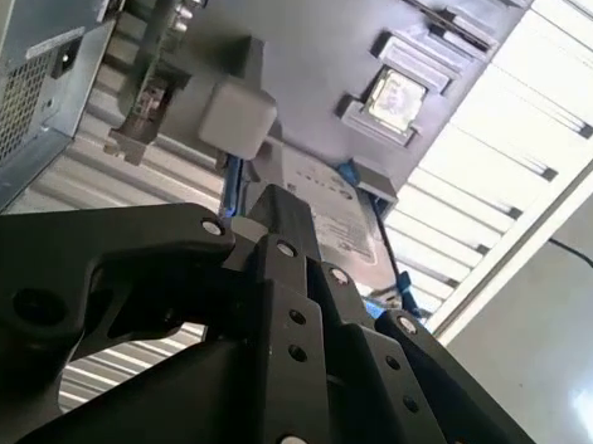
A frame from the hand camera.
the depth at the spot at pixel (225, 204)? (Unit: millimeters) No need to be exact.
259
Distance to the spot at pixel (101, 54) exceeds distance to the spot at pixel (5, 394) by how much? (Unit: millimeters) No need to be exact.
263
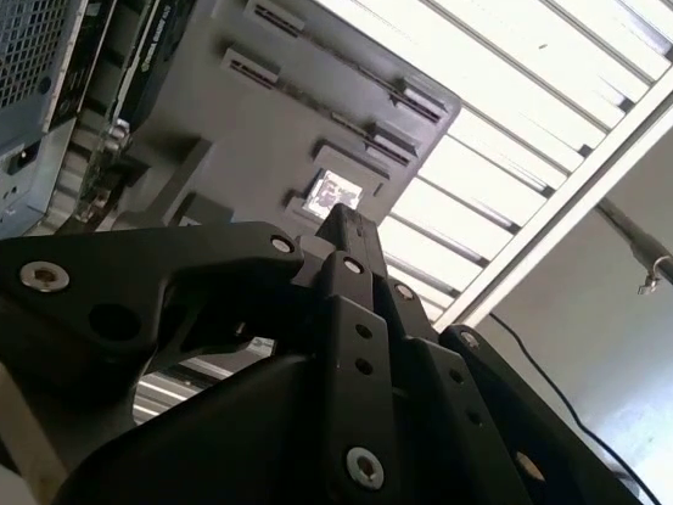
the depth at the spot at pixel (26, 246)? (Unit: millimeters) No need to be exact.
74
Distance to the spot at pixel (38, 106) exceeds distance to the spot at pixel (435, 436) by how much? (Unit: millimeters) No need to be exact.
192
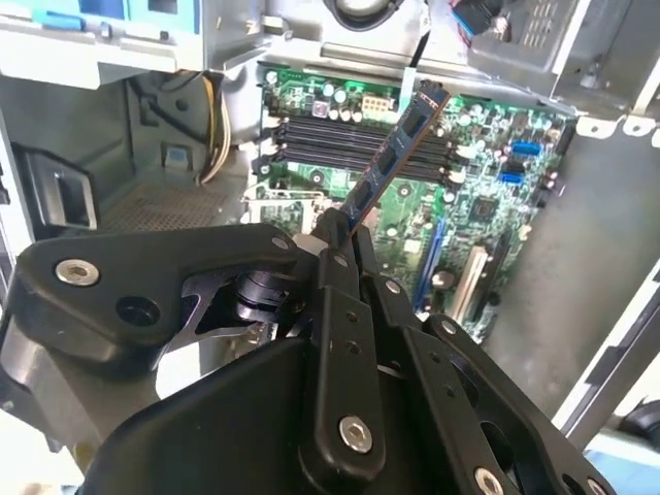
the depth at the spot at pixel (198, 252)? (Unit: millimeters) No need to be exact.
90
